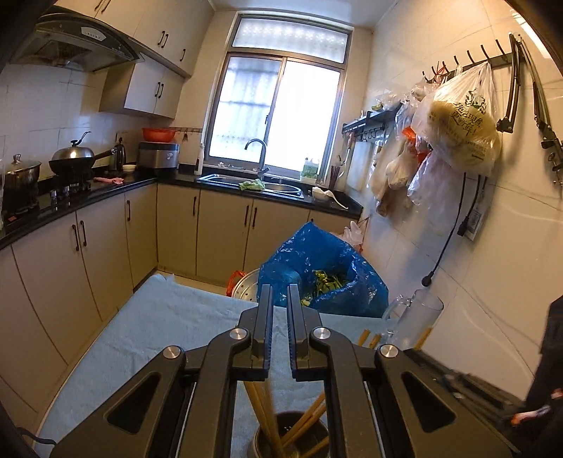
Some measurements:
farthest of the point at column 237, row 258 and the point at column 375, row 215: The point at column 237, row 258.
distance from camera to the point at column 158, row 265: 158 cm.
viewer distance to the point at column 181, row 153: 177 cm.
greater camera distance (the point at column 367, row 164, the point at column 326, row 119): The point at column 326, row 119.
